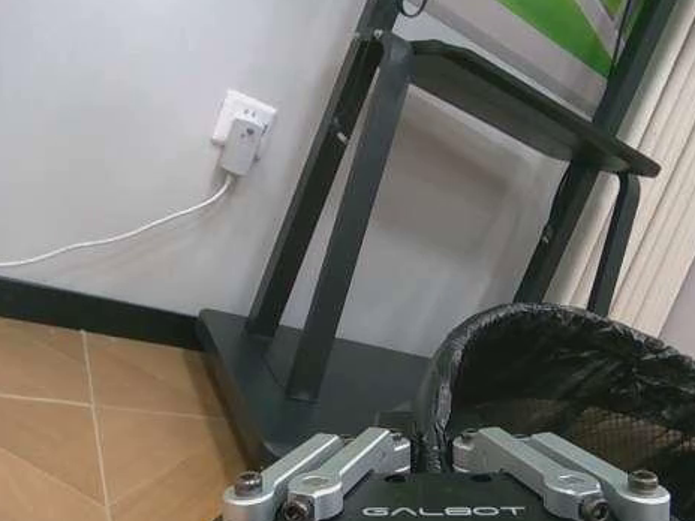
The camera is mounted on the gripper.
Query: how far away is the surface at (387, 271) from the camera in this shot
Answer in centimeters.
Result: 116.6 cm.
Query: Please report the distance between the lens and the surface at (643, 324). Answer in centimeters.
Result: 132.1 cm.
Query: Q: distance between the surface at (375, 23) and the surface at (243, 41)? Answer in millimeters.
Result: 208 mm.
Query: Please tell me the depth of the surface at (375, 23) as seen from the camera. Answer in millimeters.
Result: 872 mm.
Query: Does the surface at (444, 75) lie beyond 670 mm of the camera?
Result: Yes.
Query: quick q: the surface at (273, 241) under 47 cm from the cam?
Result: No.
